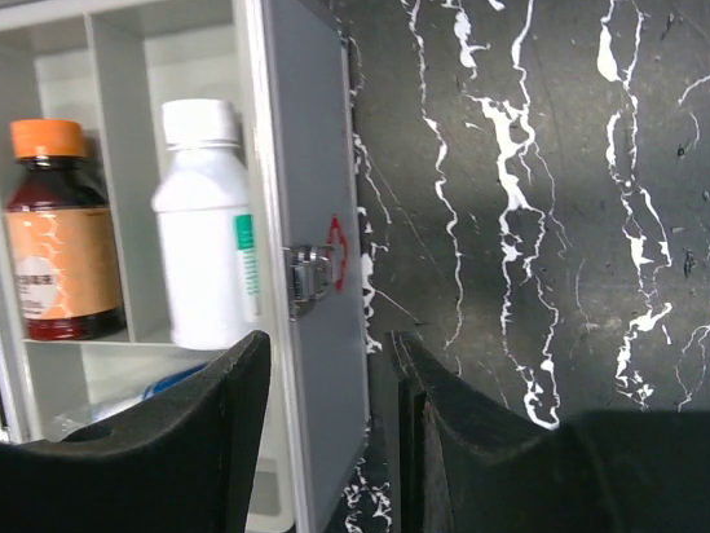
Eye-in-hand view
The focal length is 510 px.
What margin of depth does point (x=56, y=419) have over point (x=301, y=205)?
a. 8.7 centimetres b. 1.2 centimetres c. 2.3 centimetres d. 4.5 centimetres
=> d.
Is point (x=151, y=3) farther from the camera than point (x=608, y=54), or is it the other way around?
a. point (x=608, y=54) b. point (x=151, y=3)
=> a.
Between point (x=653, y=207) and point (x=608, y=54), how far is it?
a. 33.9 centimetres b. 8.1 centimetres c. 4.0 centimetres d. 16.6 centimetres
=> b.
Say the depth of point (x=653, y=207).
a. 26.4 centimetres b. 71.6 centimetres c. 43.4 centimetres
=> a.
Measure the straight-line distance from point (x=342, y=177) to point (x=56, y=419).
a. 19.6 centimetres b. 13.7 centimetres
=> a.
